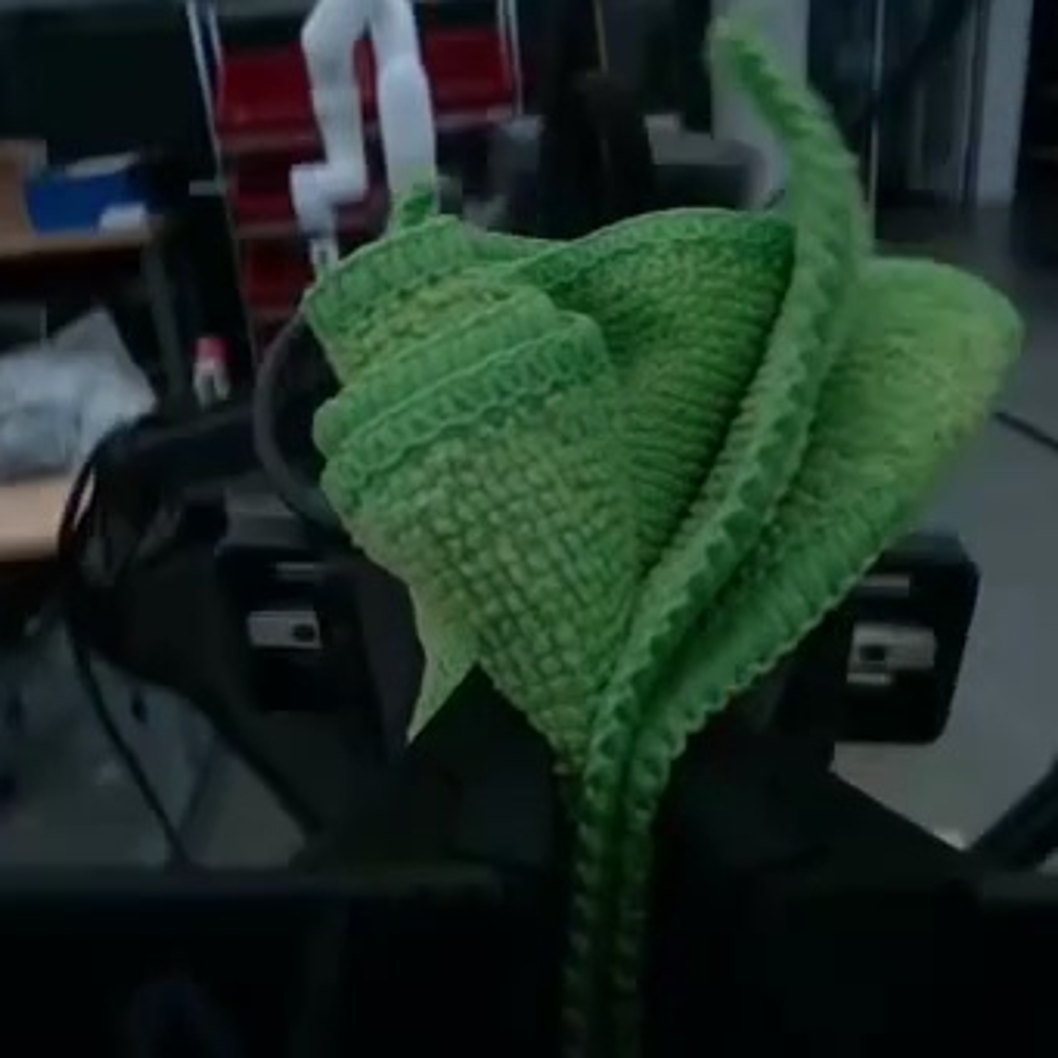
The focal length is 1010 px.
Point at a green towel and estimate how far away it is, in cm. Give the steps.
Pixel: (643, 426)
Opposite edges: (329, 357), (813, 623)
Span in pixels = √((813 − 329)² + (623 − 357)²) = 552 px
True span ≈ 5.2 cm
Distance = focal length × true span / span in pixels = 1010 × 5.2 / 552 = 9.5 cm
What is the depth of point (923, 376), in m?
0.093
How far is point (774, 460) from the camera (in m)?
0.087
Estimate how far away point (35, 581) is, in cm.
229.8
